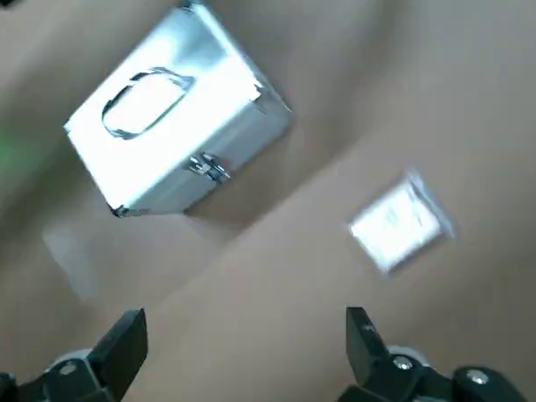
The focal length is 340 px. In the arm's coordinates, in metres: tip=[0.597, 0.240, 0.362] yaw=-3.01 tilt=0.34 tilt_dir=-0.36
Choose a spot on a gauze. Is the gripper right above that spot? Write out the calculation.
Gauze: at (401, 221)
Going straight down, the gripper lands at: (337, 238)
Gap right in the picture ≈ 0.086 m
Gap up in the picture ≈ 0.026 m
Picture right, in the arm's axes = (cos(yaw), sin(yaw)) = (cos(-3.01), sin(-3.01)) = (-0.991, -0.131)
Picture up, in the arm's axes = (-sin(yaw), cos(yaw)) = (0.131, -0.991)
Move = gap right × picture right + gap up × picture up = 0.086 × (-0.991, -0.131) + 0.026 × (0.131, -0.991) = (-0.082, -0.037) m
Target = tip + move = (0.597, 0.240) + (-0.082, -0.037) = (0.515, 0.203) m
Distance to move = √((-0.082)² + (-0.037)²) = 0.090 m
Lined up (within 0.02 m)? 0.090 ≥ 0.02, so no
